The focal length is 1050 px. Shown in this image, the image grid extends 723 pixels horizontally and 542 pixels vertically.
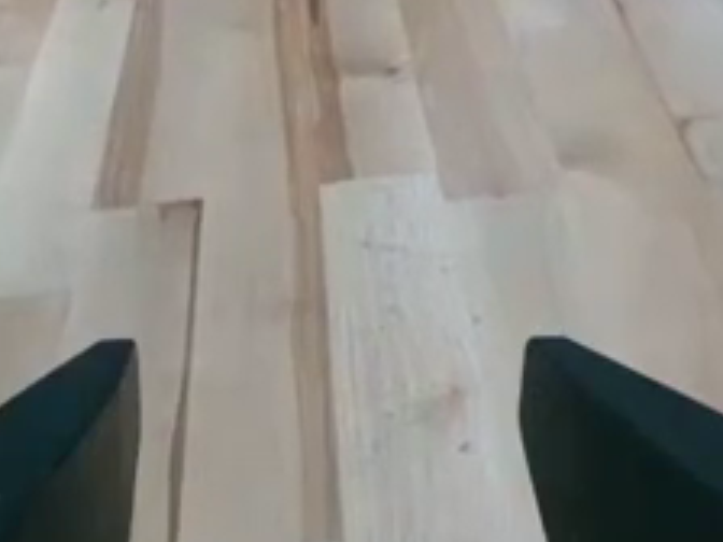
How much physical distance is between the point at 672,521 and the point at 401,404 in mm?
219

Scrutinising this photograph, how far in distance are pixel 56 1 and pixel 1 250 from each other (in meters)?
0.208

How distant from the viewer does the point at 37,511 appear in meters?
0.069

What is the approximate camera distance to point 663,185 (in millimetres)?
364

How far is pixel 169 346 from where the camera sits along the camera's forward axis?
0.324 m

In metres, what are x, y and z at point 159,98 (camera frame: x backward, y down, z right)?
(-0.440, -0.074, -0.087)

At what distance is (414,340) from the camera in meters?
0.317

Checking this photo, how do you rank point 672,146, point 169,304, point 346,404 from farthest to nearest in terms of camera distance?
1. point 672,146
2. point 169,304
3. point 346,404

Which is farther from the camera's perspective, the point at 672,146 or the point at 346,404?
the point at 672,146

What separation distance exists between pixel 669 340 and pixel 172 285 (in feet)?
0.507

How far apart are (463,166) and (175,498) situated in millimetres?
166

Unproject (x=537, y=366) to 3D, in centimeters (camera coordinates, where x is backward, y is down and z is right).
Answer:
(-10.7, 0.9, 1.7)

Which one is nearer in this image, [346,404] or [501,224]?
[346,404]

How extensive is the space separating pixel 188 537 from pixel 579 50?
0.870 feet

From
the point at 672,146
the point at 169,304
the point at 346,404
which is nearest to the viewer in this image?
the point at 346,404

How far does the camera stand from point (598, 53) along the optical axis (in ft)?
1.417

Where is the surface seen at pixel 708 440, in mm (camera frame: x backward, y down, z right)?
(-84, 13, 26)

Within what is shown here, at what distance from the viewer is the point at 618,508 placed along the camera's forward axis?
0.293 ft

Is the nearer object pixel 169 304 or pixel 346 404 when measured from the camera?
pixel 346 404

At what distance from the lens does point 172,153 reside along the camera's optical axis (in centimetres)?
40.6

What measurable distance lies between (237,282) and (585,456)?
0.258 meters

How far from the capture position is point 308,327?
32.6cm

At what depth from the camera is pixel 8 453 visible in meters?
0.075
